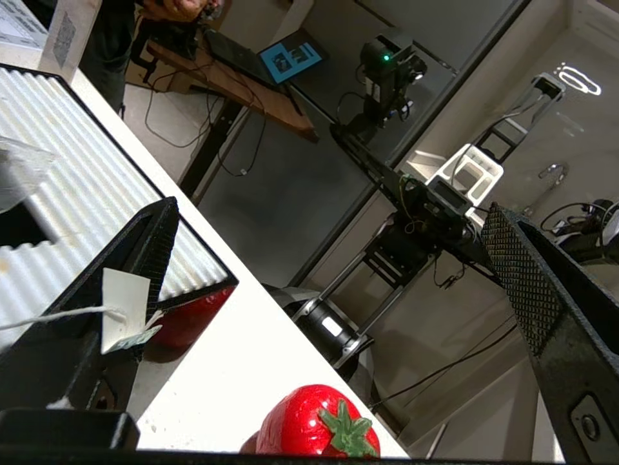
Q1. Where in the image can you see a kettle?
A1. I don't see any kettle in this image.

